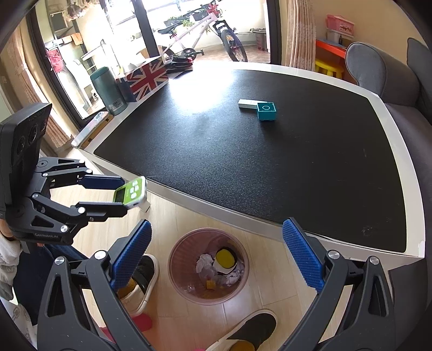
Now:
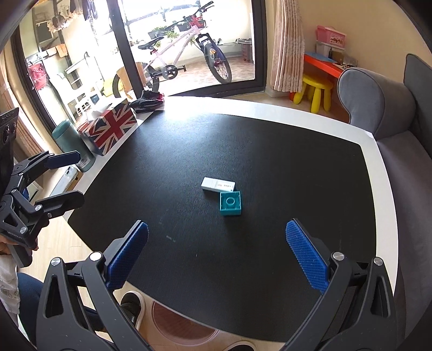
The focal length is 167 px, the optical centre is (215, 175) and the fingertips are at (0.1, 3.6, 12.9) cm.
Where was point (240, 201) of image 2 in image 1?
[274, 107]
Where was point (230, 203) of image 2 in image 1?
[266, 108]
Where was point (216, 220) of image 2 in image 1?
[254, 124]
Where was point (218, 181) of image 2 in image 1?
[252, 101]
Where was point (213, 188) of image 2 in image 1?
[249, 104]
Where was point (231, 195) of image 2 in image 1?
[266, 104]
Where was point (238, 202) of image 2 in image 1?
[273, 107]
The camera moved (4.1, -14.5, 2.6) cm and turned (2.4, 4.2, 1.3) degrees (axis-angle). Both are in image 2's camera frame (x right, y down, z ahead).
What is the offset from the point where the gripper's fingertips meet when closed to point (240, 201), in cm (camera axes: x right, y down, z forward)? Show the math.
Match in image 1: (274, 107)
Lens distortion: too large to triangulate
Estimated depth ~ 24.6 cm
Right of the camera = (x - centre x) * depth / focal length = (240 - 215) * 24.6 / 167 = 3.7 cm
Down from the camera = (y - centre y) * depth / focal length = (201 - 175) * 24.6 / 167 = 3.8 cm
From the fingertips = (right, down, depth) - fingertips = (3.7, 3.8, 24.6) - (0.1, 3.6, 12.9) = (3.6, 0.2, 11.7) cm
Between the fingers? no
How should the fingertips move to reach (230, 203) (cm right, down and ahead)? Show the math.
Match in image 1: (266, 108)
Lens distortion: small
Corrected for the turn = (266, 108) rotated by (-2.4, -4.2, -1.3) degrees = (251, 116)
Disparity in y = 116 - 203 = -87 px
Pixels from centre = 116 - 175 = -59 px
Depth = (focal length * move down - pixels from centre * move ahead) / disparity = (167 * (-14.5) - (-59) * 2.6) / (-87) = (-2421.5 - (-153.4)) / (-87) = -2268.1 / (-87) = 26.1 cm
Right of the camera = (x - centre x) * depth / focal length = (230 - 215) * 26.1 / 167 = 2.3 cm
Down from the camera = (y - centre y) * depth / focal length = (203 - 175) * 26.1 / 167 = 4.4 cm
From the fingertips = (right, down, depth) - fingertips = (2.3, 4.4, 26.1) - (0.1, 3.6, 12.9) = (2.2, 0.8, 13.2) cm
Between the fingers? no
